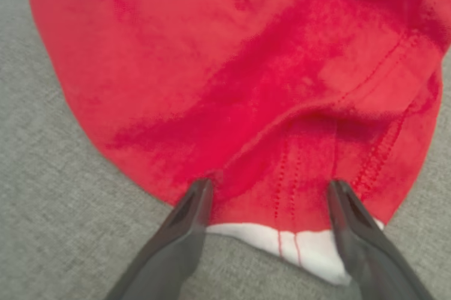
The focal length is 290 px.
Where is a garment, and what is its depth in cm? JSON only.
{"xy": [249, 75], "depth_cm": 10.3}
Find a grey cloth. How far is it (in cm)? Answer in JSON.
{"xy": [17, 223], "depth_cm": 8.6}
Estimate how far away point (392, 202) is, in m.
0.097
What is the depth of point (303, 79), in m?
0.106
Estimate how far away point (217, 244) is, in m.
0.087
